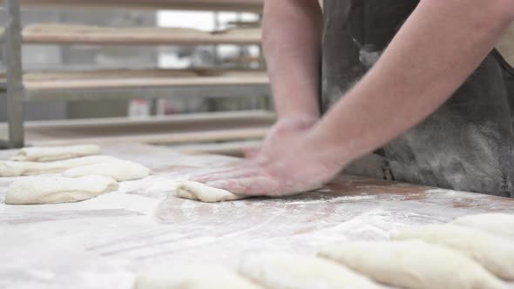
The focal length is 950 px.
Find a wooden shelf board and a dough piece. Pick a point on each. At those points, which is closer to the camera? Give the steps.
Wooden shelf board: at (134, 36), depth ≈ 232.4 cm
Dough piece: at (58, 190), depth ≈ 129.0 cm
Depths: 129.0 < 232.4
Closer to the camera: dough piece
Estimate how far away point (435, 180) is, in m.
1.413
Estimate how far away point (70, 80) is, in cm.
221.8
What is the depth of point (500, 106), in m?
1.376
